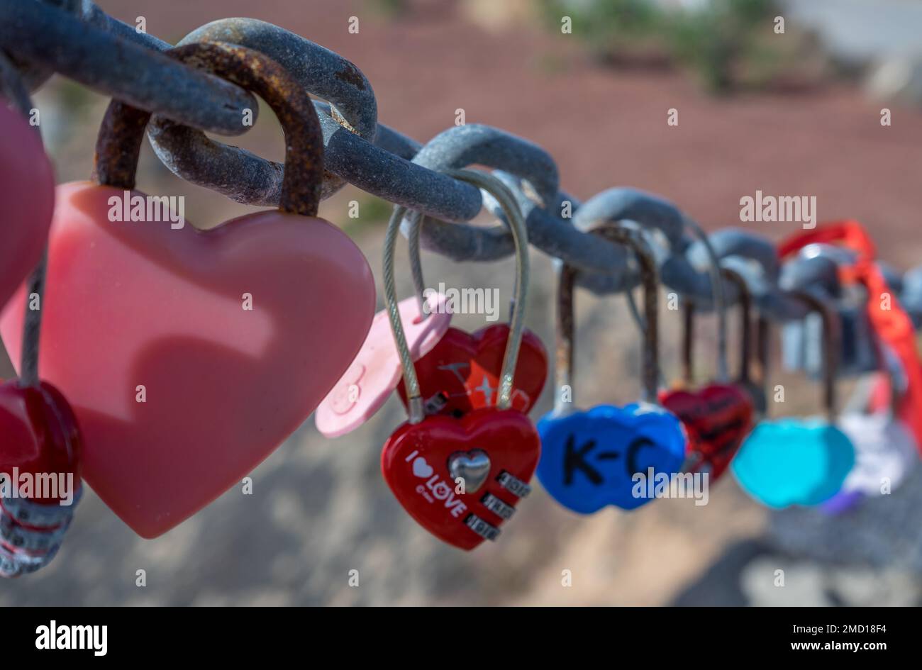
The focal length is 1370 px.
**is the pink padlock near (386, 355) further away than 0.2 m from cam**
yes

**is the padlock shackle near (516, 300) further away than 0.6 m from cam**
no

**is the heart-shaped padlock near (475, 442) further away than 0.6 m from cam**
no

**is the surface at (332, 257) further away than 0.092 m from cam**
yes

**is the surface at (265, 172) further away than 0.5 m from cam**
no

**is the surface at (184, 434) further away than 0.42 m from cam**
no

